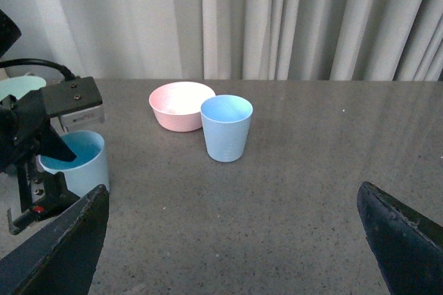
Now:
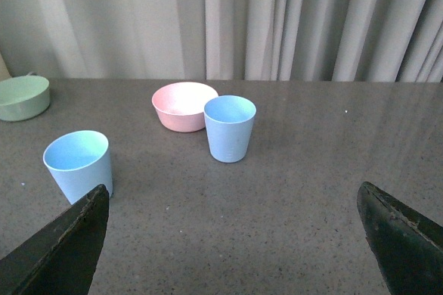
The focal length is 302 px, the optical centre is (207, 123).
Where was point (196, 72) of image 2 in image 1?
[193, 72]
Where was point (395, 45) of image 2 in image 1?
[393, 44]
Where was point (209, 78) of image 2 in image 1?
[206, 77]
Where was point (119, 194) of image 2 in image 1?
[116, 194]
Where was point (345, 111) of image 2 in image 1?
[343, 110]
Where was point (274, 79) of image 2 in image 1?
[271, 78]
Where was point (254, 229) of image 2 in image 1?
[251, 228]
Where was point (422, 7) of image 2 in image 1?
[419, 6]
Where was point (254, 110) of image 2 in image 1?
[251, 109]
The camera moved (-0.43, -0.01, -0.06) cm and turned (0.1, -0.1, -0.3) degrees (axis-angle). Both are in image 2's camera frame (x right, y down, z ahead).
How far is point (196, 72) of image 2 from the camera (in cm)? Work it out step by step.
Same point in image 1: (193, 72)
Lens distortion: small
Without the rotation = (193, 72) rotated by (-0.1, 0.1, 0.3) degrees = (194, 72)
Shift in x = 194 - 196 = -2 px, too small to triangulate
Depth ≈ 72.0 cm
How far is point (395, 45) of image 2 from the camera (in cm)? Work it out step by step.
Same point in image 1: (393, 44)
Lens distortion: small
Without the rotation = (393, 44) rotated by (-0.1, 0.1, 0.3) degrees = (394, 45)
Shift in x = 394 - 395 = -1 px, too small to triangulate
Depth ≈ 64.5 cm
